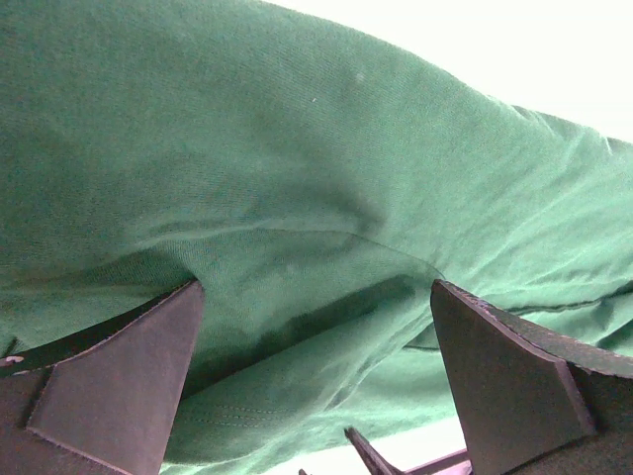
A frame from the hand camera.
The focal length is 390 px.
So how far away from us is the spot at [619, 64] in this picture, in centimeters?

18.9 centimeters.

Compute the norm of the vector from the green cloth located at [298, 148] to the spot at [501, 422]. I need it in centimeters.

9.4 centimeters.

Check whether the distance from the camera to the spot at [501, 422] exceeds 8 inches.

No.

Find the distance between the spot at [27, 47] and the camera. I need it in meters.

0.082 meters.

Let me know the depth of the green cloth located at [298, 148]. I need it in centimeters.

12.6 centimeters.

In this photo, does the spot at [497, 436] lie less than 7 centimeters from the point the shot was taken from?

No.

